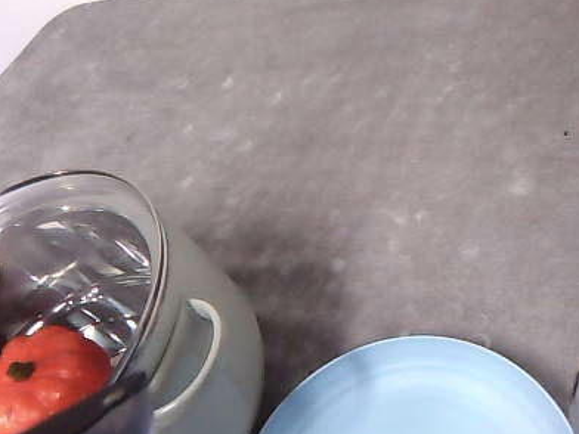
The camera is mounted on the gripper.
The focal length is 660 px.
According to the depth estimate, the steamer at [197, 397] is 0.327 m from the camera.
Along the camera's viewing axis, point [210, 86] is 0.741 m out.
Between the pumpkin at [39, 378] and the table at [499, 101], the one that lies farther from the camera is the table.
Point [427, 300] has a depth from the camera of 0.441 m.
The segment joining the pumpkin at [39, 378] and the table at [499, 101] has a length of 0.388 m.
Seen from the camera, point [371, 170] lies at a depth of 0.547 m.
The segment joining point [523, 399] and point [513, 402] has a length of 0.008 m.
